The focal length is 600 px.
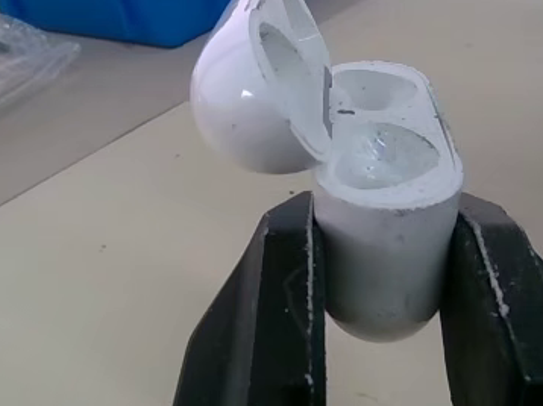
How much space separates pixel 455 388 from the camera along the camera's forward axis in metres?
0.078

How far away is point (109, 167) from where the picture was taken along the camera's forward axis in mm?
309

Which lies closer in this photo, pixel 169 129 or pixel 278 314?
pixel 278 314

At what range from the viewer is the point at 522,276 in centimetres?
6.8

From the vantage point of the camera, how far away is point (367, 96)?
10.5cm

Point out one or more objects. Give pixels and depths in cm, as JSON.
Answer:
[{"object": "case", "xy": [381, 188], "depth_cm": 7.3}]

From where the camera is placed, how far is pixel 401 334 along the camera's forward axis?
0.283 ft

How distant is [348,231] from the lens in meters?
0.075

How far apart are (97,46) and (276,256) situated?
44.5 centimetres

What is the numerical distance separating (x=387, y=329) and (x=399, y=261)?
0.014 m

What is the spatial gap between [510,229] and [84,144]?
0.959 feet

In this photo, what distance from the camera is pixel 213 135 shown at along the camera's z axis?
0.073 metres

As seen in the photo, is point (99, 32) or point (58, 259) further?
point (99, 32)

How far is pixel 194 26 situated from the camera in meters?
0.460

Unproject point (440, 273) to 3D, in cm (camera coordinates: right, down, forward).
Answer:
(2.4, 1.0, 8.2)

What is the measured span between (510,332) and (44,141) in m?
0.323

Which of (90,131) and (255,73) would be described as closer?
(255,73)

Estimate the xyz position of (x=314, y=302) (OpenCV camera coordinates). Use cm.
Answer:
(0.5, 1.1, 6.8)
